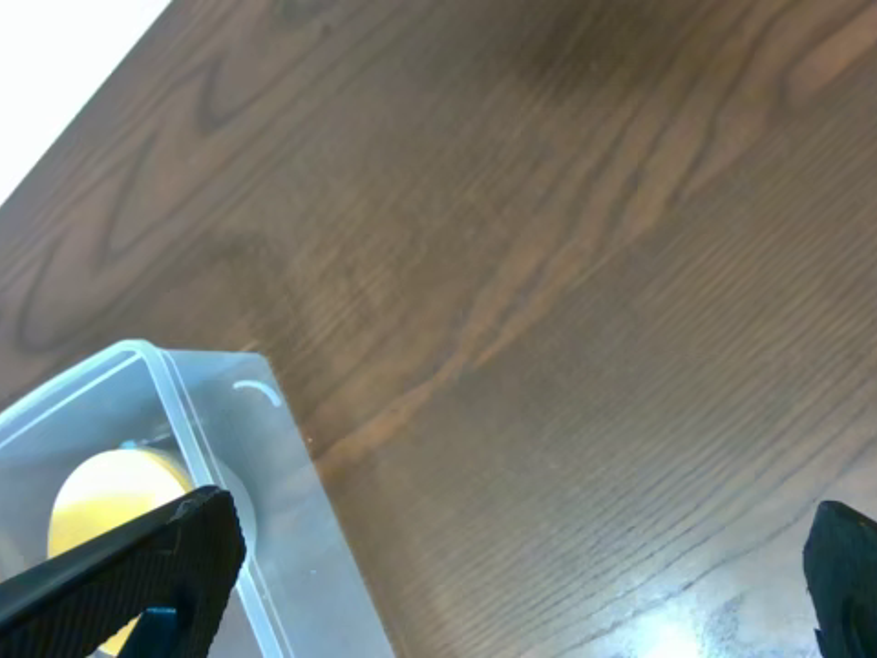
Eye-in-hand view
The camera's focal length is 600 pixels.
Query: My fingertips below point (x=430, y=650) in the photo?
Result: no
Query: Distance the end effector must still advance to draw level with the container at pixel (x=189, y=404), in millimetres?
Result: about 187 millimetres
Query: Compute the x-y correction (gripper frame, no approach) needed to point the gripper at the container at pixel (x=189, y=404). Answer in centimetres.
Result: 16.9 centimetres left and 9.2 centimetres down
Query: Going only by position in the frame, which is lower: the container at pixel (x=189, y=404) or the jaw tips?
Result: the jaw tips
